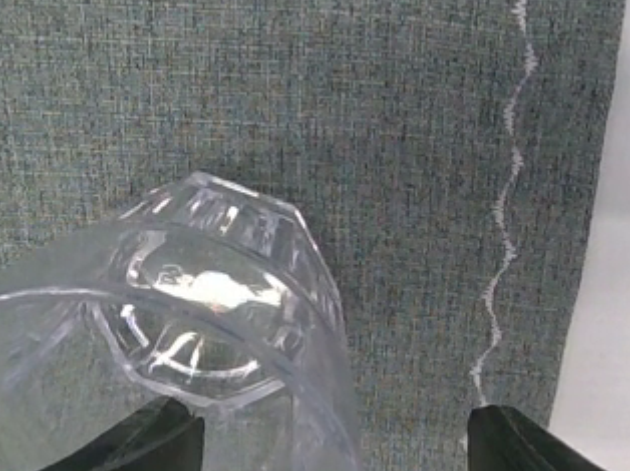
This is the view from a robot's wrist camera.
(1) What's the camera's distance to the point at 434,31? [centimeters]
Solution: 18.2 cm
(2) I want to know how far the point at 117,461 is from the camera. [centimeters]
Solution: 10.2 cm
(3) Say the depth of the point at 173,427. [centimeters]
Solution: 12.7 cm
